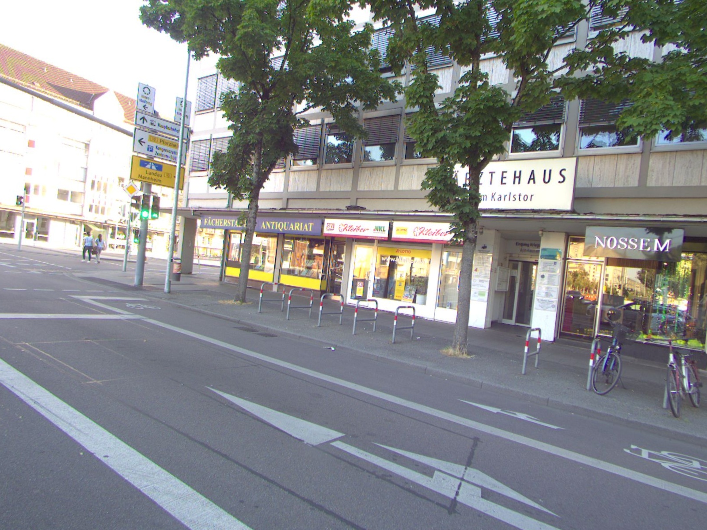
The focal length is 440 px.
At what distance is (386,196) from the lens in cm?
1547

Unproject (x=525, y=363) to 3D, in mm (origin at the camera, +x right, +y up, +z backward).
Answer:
(3210, -1779, -8099)

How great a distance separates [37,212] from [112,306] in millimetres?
49873

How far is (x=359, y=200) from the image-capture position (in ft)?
53.1

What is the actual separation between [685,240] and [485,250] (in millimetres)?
4979

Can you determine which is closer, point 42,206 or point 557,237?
point 557,237

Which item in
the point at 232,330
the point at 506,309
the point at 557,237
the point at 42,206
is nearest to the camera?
the point at 232,330

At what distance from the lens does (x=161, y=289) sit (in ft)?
50.6

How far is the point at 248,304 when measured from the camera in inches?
515

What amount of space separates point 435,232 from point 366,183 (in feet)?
14.5

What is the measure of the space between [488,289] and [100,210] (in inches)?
2240

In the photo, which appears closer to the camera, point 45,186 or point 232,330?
point 232,330

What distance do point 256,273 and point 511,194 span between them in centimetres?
1166

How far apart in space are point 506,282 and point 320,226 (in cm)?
652

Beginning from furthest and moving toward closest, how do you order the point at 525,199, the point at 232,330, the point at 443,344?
the point at 525,199, the point at 443,344, the point at 232,330

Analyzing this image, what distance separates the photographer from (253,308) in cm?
1248

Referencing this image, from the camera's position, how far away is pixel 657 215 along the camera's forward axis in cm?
1086

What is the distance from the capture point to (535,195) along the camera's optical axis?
10.8 metres

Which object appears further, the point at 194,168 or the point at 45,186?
the point at 45,186

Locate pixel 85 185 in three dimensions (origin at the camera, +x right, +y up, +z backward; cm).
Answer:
(-3351, 954, -5472)

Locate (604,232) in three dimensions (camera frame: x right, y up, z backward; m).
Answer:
(5.77, 0.71, -10.06)

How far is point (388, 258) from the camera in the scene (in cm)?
1809

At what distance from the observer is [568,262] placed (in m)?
12.2
